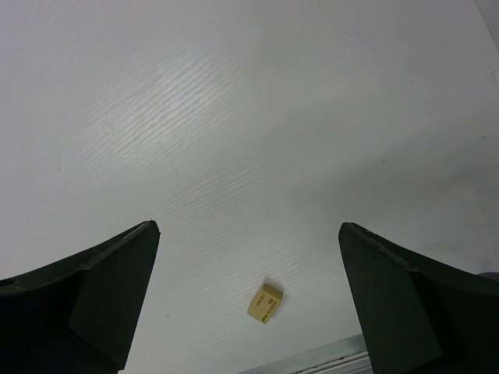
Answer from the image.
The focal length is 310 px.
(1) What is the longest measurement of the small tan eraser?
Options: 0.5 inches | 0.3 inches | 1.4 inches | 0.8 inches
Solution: 1.4 inches
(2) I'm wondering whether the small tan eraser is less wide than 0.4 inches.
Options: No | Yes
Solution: No
